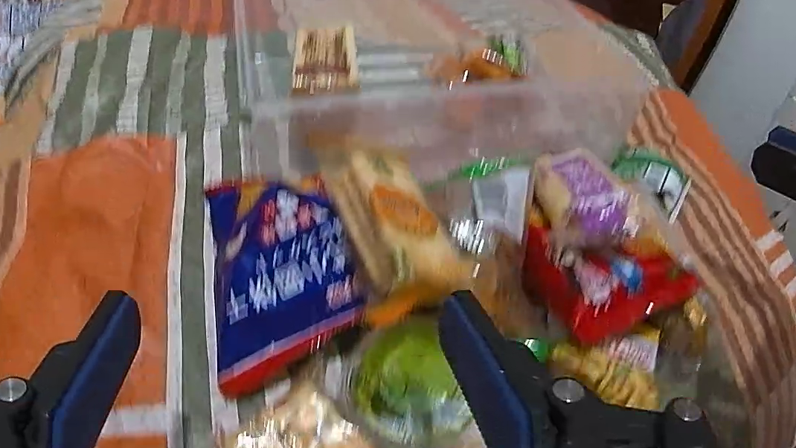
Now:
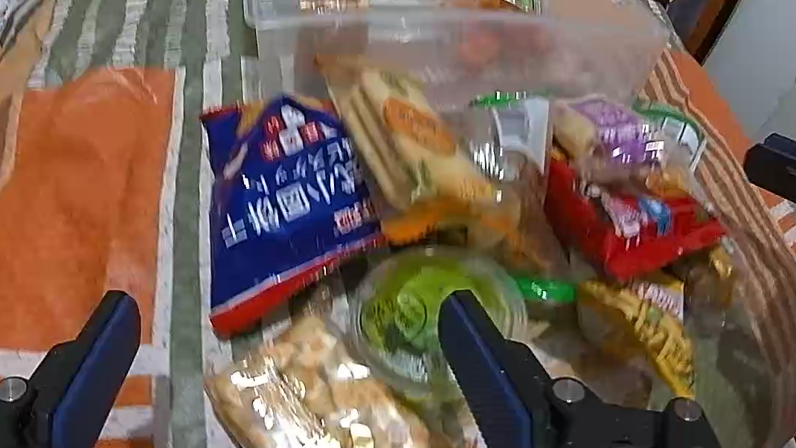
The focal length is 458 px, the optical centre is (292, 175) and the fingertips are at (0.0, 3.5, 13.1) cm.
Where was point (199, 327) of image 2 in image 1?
[208, 393]
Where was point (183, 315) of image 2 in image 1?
[193, 378]
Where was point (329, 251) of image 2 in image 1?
[322, 322]
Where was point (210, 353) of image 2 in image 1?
[219, 414]
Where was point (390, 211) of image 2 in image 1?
[375, 296]
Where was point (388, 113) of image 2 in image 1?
[374, 202]
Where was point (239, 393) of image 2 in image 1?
out of view
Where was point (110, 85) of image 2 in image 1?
[115, 153]
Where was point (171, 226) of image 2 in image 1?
[178, 297]
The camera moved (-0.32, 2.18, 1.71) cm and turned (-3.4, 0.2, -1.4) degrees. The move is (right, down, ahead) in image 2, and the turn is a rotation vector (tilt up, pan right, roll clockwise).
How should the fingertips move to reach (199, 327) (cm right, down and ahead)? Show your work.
Match in image 1: (208, 393)
Lens distortion: too large to triangulate
Depth by eye ≈ 16.8 cm
Right of the camera ≈ -3.6 cm
Down from the camera ≈ 5.9 cm
From the fingertips = (right, down, depth) - fingertips = (-3.6, 5.9, 16.8) - (0.0, 3.5, 13.1) = (-3.6, 2.4, 3.7) cm
Between the fingers? no
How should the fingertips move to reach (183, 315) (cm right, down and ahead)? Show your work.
Match in image 1: (193, 378)
Lens distortion: too large to triangulate
Depth by eye ≈ 17.2 cm
Right of the camera ≈ -4.3 cm
Down from the camera ≈ 5.5 cm
From the fingertips = (right, down, depth) - fingertips = (-4.3, 5.5, 17.2) - (0.0, 3.5, 13.1) = (-4.3, 2.0, 4.1) cm
Between the fingers? no
